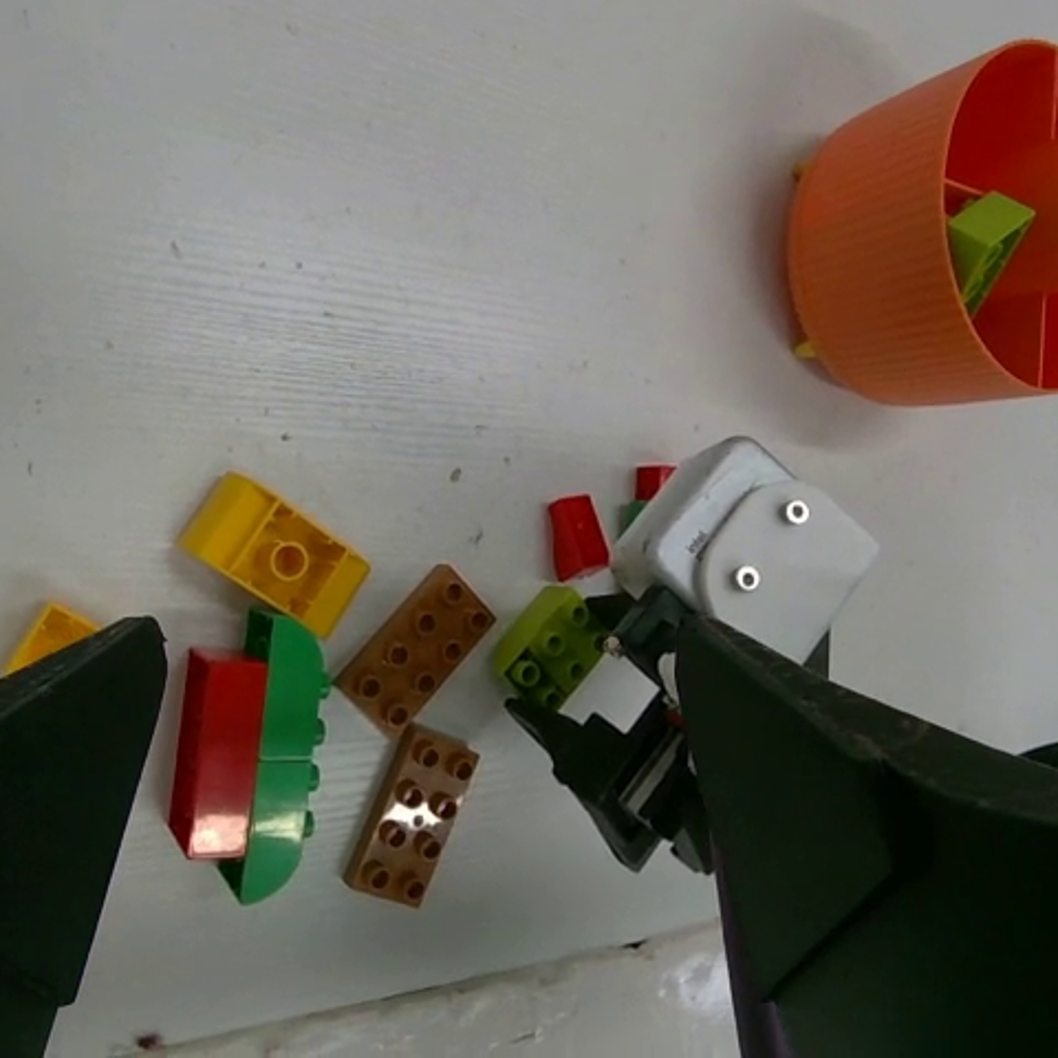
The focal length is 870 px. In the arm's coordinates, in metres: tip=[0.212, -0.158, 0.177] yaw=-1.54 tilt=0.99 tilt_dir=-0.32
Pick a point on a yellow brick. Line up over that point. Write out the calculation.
Yellow brick: at (247, 534)
Where the gripper would land: (204, 595)
Offset right in the picture ≈ 0.011 m
Offset up in the picture ≈ 0.021 m
Picture right, in the arm's axes = (cos(yaw), sin(yaw)) = (cos(-1.54), sin(-1.54)) = (0.031, -1.000)
Picture up, in the arm's axes = (-sin(yaw), cos(yaw)) = (1.000, 0.031)
Move = offset right × picture right + offset up × picture up = 0.011 × (0.031, -1.000) + 0.021 × (1.000, 0.031) = (0.021, -0.010) m
Target = tip + move = (0.212, -0.158) + (0.021, -0.010) = (0.233, -0.168) m
Distance to move = √(0.021² + (-0.010)²) = 0.023 m
Lined up already (within 0.02 m)? 0.023 ≥ 0.02, so no
